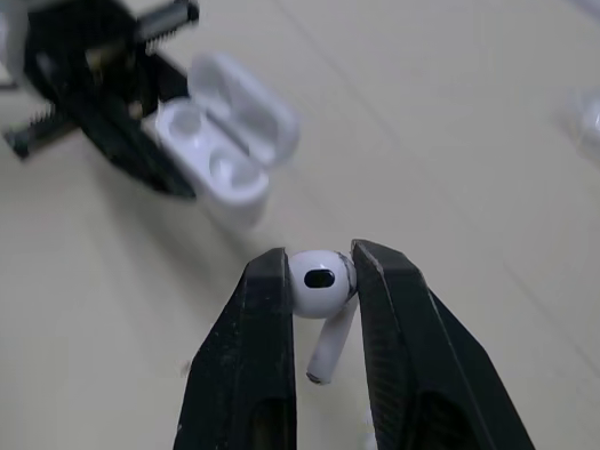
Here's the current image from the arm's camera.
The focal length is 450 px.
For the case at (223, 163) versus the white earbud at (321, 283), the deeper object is the case.
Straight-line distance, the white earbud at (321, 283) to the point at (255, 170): 8 cm.
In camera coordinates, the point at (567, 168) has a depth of 39 cm.
